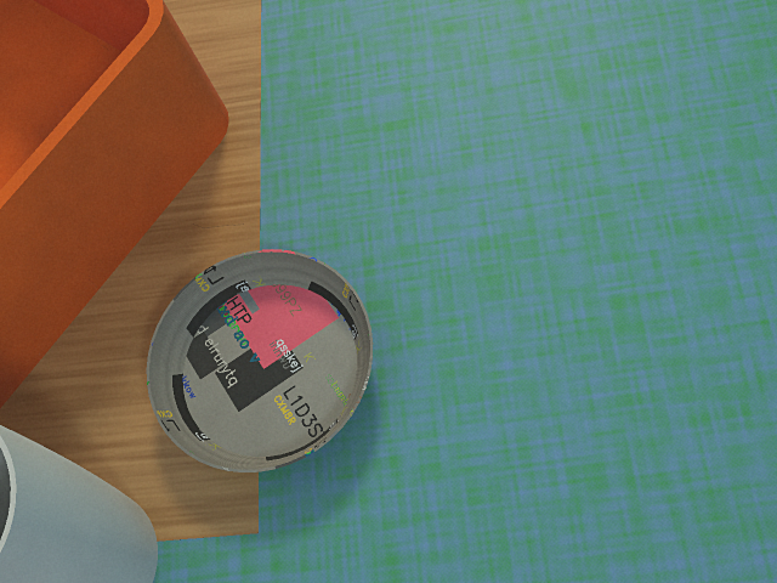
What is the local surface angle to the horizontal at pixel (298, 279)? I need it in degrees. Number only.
57

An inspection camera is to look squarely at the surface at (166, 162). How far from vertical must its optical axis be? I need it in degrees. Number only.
90

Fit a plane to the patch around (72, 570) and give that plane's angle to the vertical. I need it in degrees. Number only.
1

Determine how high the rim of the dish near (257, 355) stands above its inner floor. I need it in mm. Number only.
14

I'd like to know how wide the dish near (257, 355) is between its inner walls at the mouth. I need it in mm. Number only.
85

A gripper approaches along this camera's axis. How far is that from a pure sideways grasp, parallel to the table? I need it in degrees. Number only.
65

